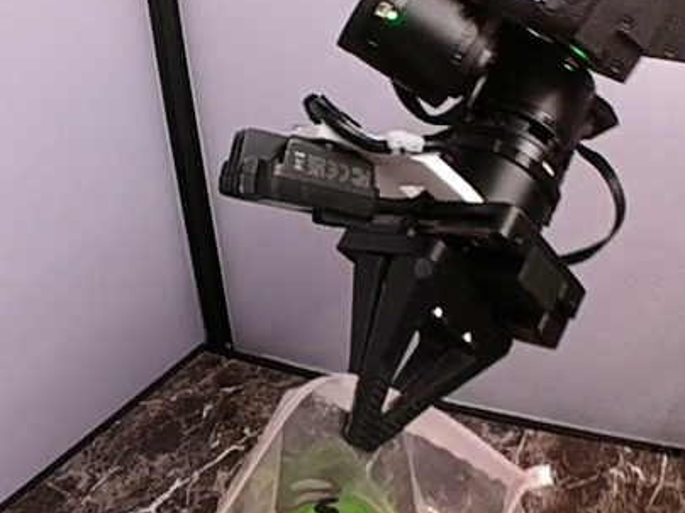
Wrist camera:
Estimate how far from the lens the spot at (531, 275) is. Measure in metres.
I'd estimate 0.210m.
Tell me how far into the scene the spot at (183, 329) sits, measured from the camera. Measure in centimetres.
It's about 83.9cm away.
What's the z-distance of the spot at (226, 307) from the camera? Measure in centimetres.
88.2cm.
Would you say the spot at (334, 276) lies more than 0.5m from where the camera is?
Yes
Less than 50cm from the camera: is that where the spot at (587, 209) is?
No
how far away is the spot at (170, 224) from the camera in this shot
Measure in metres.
Close to 0.790m.
